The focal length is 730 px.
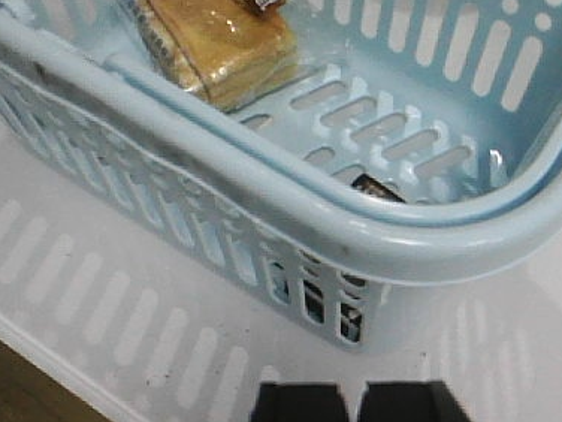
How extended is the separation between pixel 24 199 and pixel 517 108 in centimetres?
28.0

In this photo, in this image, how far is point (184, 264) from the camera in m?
0.402

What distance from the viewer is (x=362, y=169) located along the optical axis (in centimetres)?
42.8

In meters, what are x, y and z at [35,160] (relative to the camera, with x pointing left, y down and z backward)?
(0.140, -0.028, -0.438)

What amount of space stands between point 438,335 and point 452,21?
0.168m

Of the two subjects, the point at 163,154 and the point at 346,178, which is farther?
the point at 346,178

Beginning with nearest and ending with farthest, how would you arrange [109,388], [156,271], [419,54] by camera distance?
[109,388] < [156,271] < [419,54]

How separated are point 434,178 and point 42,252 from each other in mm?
220

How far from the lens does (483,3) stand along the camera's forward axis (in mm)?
376

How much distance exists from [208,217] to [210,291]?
0.260 ft

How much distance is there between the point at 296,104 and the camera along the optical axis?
0.451m

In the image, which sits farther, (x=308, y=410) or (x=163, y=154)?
(x=163, y=154)

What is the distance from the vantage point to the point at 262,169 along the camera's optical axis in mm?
207

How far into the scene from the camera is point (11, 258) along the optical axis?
0.406 metres

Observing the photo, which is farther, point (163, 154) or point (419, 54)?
point (419, 54)

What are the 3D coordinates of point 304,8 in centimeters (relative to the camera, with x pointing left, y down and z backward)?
(-1.5, -12.5, -46.3)

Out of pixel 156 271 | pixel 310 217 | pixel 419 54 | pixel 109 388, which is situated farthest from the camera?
pixel 419 54

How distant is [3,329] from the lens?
386 millimetres

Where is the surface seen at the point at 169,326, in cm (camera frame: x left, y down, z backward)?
(5.7, 6.0, -38.4)

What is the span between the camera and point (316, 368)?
0.371 meters

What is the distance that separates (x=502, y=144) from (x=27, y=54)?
283 mm

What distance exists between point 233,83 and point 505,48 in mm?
149

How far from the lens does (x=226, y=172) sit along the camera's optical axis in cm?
21.0
